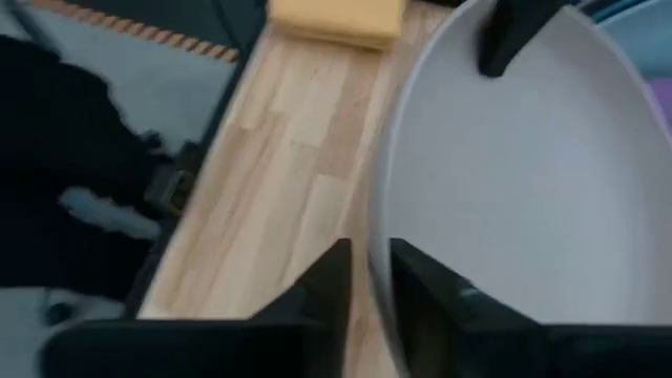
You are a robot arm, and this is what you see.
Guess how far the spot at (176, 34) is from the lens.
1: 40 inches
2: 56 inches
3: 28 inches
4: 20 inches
2
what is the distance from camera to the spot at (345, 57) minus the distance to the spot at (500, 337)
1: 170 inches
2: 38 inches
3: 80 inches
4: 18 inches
4
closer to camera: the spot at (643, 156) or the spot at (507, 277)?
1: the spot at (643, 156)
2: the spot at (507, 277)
2
